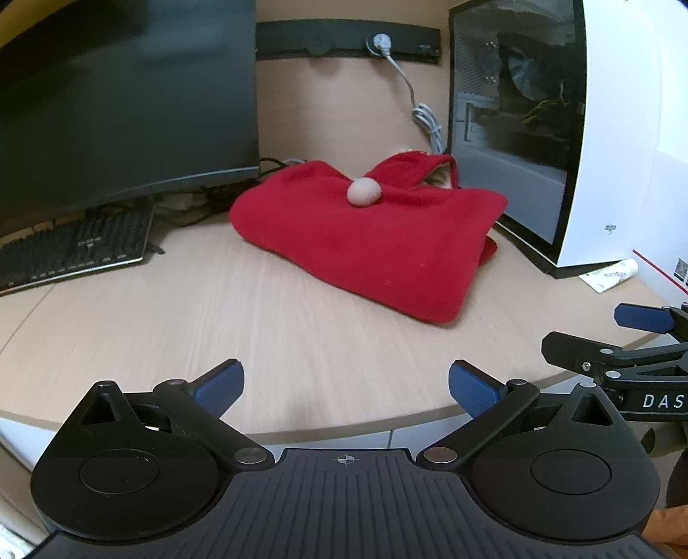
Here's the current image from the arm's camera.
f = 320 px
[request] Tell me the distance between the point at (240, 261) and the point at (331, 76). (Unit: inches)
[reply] I'd say 16.8in.
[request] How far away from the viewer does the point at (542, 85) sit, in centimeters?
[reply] Estimated at 29.0cm.
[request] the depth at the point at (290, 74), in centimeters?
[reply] Maybe 51.9cm.
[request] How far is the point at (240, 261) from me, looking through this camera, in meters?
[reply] 0.395m from the camera.
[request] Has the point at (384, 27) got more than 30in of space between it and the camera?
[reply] No.
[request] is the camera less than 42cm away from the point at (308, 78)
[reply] No.
